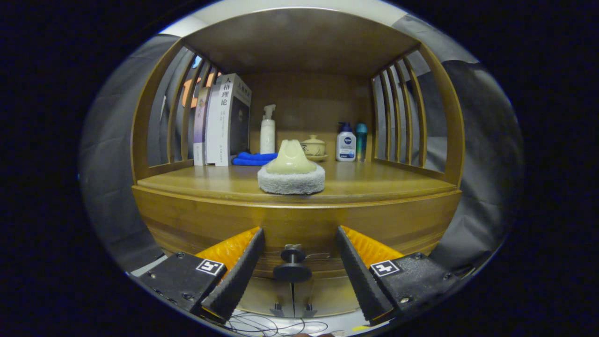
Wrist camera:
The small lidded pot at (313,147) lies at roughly 405 mm from the camera.
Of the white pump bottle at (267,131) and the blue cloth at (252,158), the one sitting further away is the white pump bottle.
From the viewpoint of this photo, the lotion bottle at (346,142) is 449 mm away.
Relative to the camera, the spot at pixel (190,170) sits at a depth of 254 mm.
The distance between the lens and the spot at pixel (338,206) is 132 mm.
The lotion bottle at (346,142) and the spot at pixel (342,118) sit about 107 mm from each other.
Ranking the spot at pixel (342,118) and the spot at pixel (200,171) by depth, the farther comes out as the spot at pixel (342,118).
